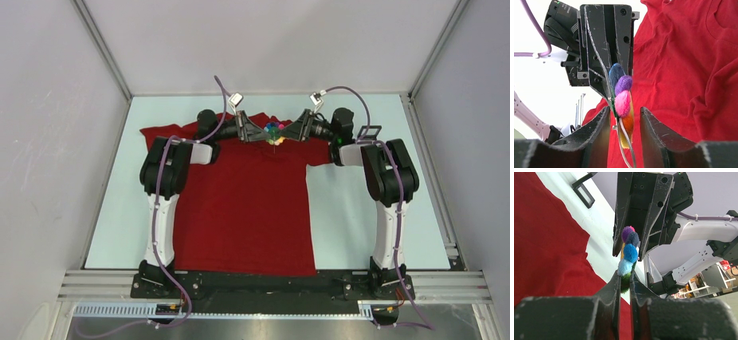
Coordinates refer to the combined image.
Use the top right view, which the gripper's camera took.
Guess how far the brooch @ (622, 102) is from the lens. A rough figure will do.
12 centimeters
